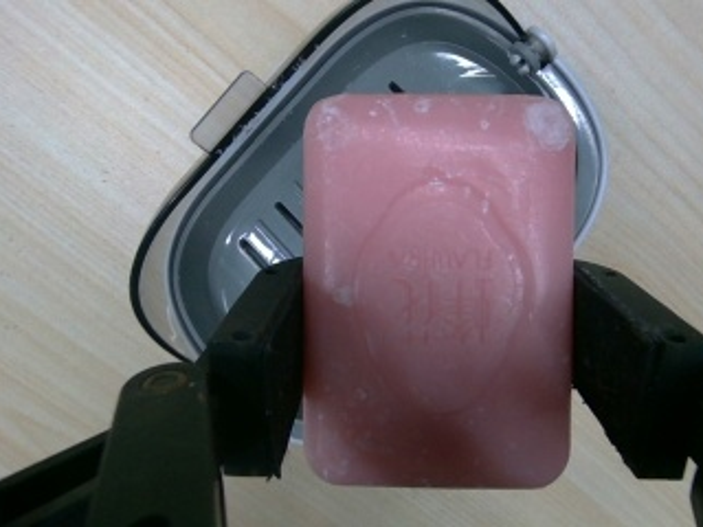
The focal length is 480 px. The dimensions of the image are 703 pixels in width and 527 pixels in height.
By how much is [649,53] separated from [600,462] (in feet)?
0.535

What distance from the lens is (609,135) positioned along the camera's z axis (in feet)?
0.540

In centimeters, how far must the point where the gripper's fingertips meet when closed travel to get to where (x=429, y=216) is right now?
3.2

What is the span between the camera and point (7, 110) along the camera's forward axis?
0.584 feet

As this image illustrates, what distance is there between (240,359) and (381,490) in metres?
0.163

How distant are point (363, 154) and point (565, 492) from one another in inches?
7.43

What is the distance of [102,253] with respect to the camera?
0.188 metres

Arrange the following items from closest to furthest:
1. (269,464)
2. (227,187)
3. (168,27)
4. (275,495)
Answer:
(269,464), (227,187), (168,27), (275,495)

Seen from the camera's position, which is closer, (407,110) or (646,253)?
(407,110)

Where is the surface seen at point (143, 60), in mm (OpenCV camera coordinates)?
(-71, -70, 171)

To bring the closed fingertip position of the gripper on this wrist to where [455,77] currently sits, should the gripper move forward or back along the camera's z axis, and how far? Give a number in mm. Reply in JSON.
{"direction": "forward", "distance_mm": 26}

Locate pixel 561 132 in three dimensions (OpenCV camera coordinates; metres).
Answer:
(0.037, -0.023, 0.081)

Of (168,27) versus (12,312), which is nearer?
(168,27)

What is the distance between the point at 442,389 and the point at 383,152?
0.044 m

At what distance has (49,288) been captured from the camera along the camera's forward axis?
0.193 meters

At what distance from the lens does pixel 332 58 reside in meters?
0.132

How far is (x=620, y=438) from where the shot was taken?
0.073 meters

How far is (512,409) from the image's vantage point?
0.278ft

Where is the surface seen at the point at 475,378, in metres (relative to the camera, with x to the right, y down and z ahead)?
(0.023, 0.021, 0.085)

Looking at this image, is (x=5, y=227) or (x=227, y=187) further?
(x=5, y=227)

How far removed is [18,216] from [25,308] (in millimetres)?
36

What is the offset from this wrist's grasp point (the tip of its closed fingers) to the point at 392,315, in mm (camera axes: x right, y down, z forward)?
(-11, 3, -26)

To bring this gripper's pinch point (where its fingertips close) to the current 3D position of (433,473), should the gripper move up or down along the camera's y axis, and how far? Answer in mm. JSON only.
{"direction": "down", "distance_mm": 33}

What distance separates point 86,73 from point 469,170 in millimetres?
153

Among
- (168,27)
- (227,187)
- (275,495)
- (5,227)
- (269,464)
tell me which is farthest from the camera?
(275,495)

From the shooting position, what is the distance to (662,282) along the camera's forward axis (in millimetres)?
175

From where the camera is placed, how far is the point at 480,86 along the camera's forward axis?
5.32 inches
